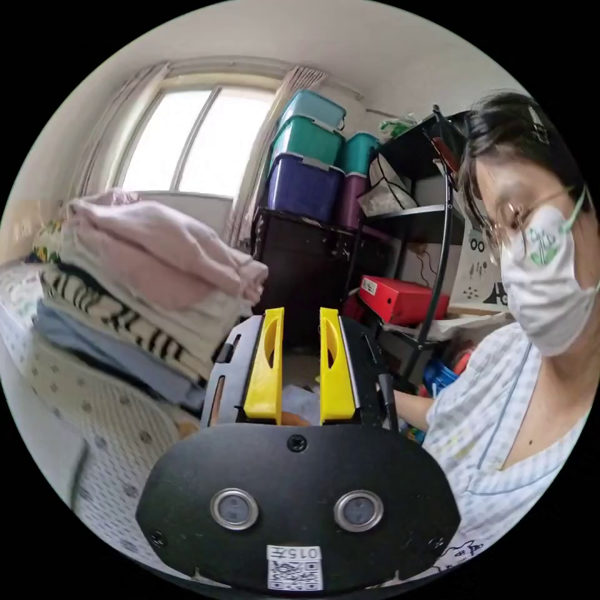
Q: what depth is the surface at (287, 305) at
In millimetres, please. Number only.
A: 1545
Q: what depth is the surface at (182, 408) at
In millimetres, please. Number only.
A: 226
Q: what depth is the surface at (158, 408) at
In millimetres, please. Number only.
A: 195
